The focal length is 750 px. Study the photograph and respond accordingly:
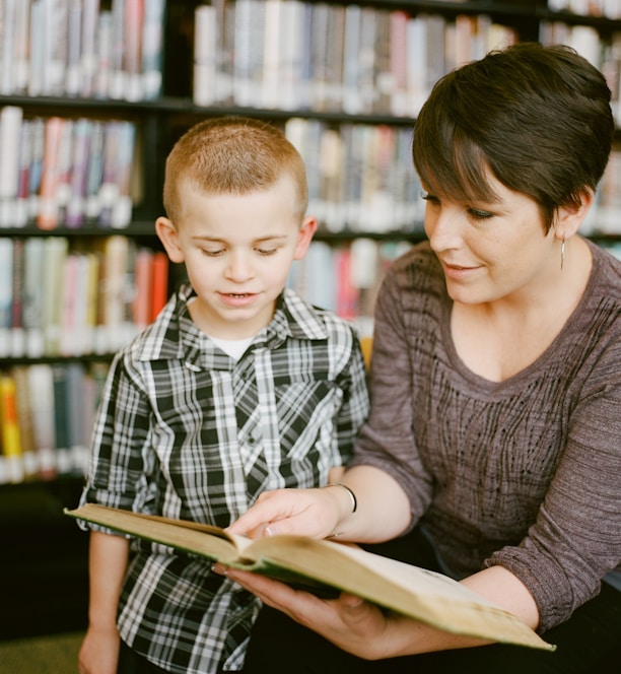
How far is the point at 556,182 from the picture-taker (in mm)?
993

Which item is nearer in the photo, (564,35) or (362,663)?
(362,663)

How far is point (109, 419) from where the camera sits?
116cm

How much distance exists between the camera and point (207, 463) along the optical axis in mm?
1132

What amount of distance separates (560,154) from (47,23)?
4.76 feet

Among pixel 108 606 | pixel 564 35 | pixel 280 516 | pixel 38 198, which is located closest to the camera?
pixel 280 516

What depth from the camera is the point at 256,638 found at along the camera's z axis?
3.60 ft

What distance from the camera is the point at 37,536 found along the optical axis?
2.22 m

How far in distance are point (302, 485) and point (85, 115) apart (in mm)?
1471

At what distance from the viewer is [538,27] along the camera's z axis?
2307 mm

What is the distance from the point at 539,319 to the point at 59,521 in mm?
1697

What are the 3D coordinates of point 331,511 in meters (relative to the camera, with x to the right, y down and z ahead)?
(0.03, 0.24, 1.03)

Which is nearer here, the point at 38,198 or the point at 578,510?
the point at 578,510

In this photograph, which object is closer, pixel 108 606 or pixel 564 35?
pixel 108 606

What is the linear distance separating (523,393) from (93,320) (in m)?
1.34

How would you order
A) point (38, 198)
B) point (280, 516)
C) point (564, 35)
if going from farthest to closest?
point (564, 35)
point (38, 198)
point (280, 516)

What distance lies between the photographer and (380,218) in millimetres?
2281

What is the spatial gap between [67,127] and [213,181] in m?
1.07

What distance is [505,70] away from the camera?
39.6 inches

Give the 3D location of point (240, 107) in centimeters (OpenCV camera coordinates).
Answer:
(-19, -64, 207)

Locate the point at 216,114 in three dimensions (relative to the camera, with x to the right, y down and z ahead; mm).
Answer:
(-264, -627, 2102)

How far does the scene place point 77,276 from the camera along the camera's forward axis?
6.66 feet

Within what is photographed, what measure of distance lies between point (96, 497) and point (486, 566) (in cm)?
59
